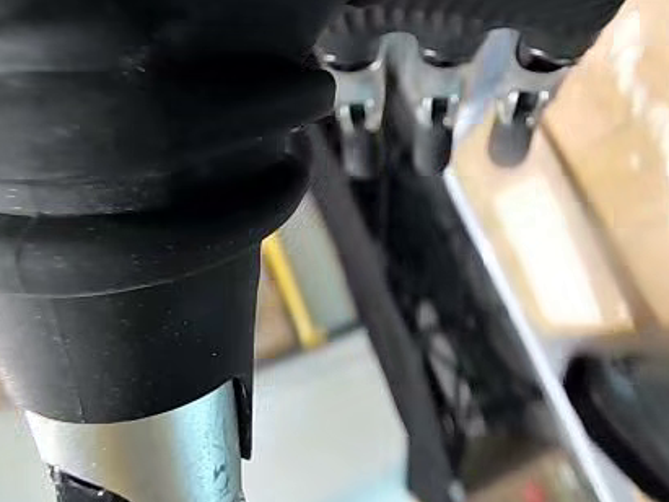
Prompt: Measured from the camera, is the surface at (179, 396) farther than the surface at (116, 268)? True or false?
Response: true

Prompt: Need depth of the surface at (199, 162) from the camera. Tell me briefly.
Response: 6.4 centimetres from the camera.

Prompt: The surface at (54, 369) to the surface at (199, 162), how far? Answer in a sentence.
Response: My estimate is 4.0 centimetres.

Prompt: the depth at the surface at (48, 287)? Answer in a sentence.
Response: I'd estimate 6.4 centimetres.

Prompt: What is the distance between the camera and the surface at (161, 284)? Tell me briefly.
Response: Around 7.1 centimetres.

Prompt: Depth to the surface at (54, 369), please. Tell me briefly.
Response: Somewhere near 7.7 centimetres.

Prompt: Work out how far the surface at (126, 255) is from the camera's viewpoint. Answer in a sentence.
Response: Its depth is about 6.3 centimetres.

